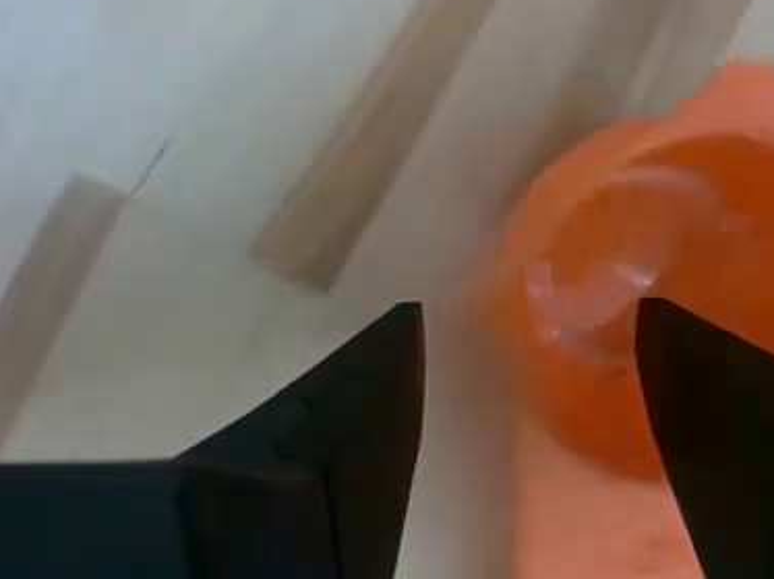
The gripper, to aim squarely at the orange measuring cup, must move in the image up.
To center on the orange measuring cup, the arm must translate right.
